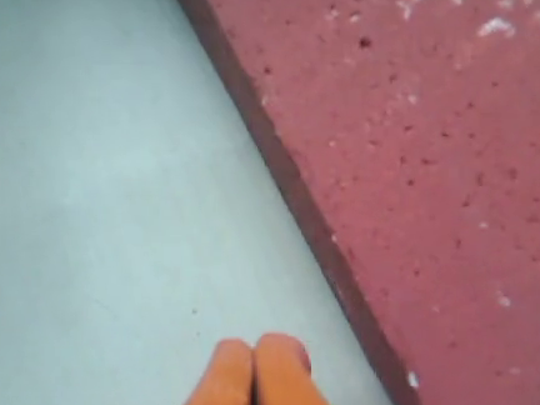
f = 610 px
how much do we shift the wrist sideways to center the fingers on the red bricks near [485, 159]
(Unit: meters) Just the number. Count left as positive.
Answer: -0.049
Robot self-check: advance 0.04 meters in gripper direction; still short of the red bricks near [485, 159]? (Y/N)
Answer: N
